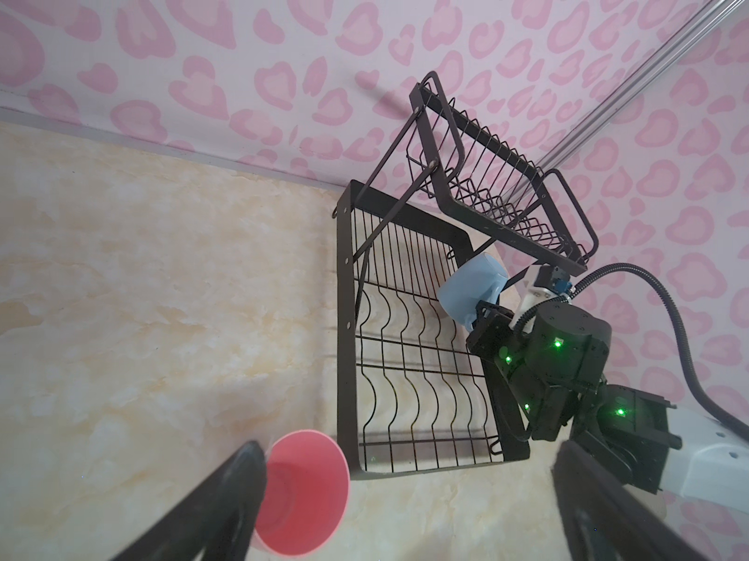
To center the pink cup located at (307, 485) on the tool axis, the gripper moves 9.6 cm left and 21.2 cm down.
The approach-axis offset between the TCP and the pink cup located at (307, 485) is 12.2 cm.
